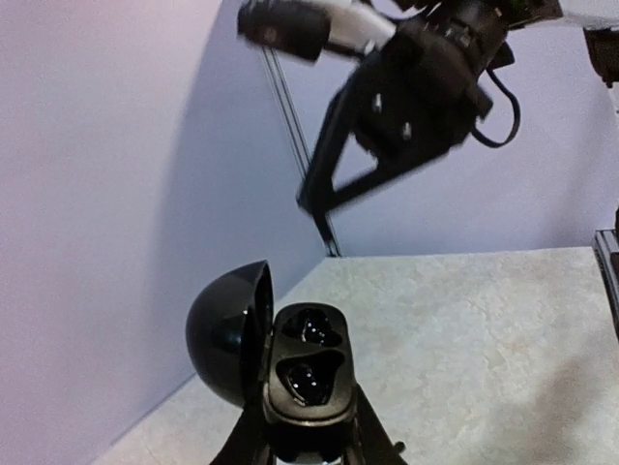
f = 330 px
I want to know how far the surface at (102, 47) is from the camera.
Approx. 18.9 inches

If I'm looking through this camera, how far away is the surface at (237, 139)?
Approx. 29.6 inches

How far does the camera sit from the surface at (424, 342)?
Approx. 19.3 inches

